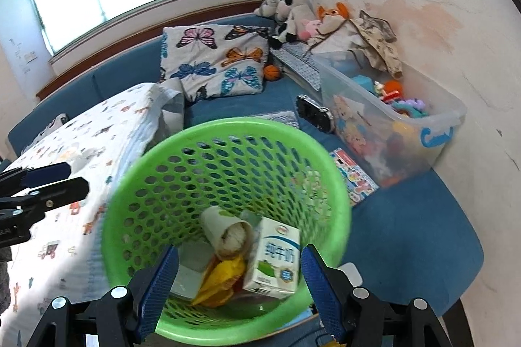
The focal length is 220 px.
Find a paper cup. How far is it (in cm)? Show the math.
Location: (218, 224)
Endpoints: (215, 251), (234, 216)
Span in the image = √((234 − 215)² + (251 − 216)²) = 40 px
True span ≈ 6.1 cm
Depth = focal length × true span / span in the image = 220 × 6.1 / 40 = 33.5 cm
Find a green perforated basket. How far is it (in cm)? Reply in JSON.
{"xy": [268, 168], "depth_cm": 32.1}
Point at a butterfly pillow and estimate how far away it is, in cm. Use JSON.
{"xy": [216, 60], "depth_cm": 99.7}
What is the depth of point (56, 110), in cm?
107.7
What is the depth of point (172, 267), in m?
0.104
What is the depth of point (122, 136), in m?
0.356
